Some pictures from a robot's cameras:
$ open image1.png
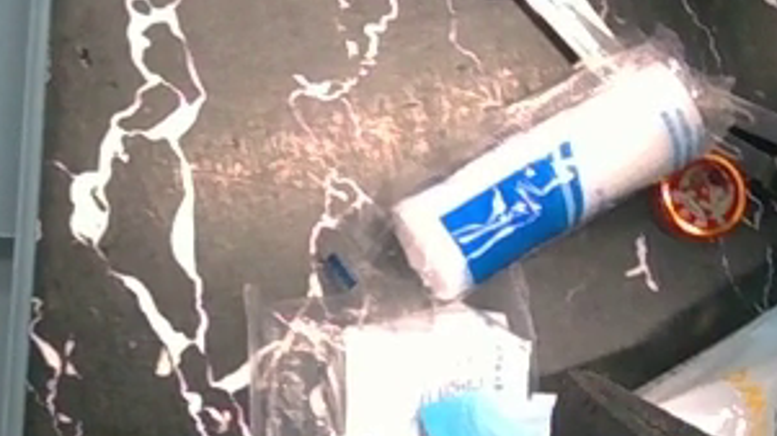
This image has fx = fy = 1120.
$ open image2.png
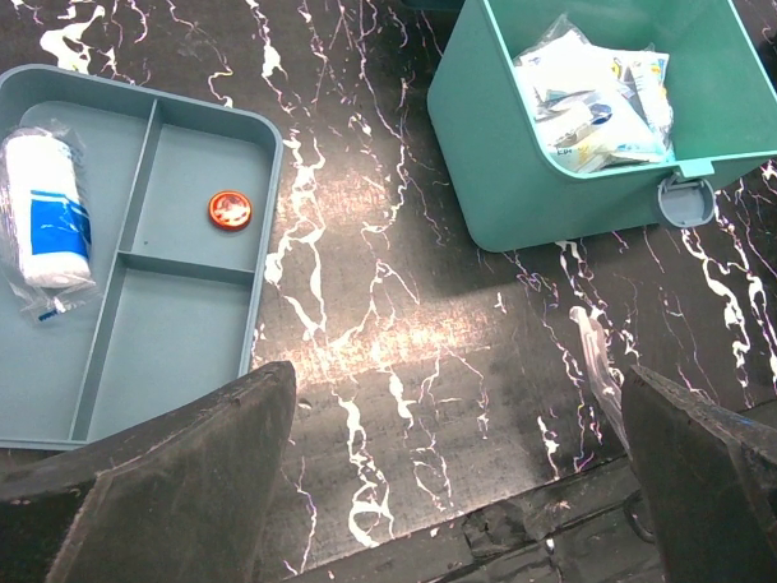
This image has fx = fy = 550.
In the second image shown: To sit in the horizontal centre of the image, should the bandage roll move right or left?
right
